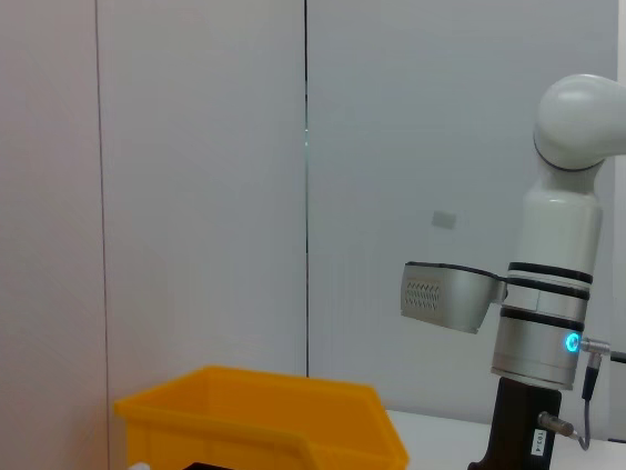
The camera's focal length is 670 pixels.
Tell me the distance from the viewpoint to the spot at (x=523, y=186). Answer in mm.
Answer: 871
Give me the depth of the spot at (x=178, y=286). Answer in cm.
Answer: 71.6
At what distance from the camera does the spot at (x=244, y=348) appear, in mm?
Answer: 837
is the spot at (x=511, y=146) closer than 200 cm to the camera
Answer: Yes.
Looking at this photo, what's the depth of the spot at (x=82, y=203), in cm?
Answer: 59.4
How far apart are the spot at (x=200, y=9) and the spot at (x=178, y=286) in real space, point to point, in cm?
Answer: 30.5
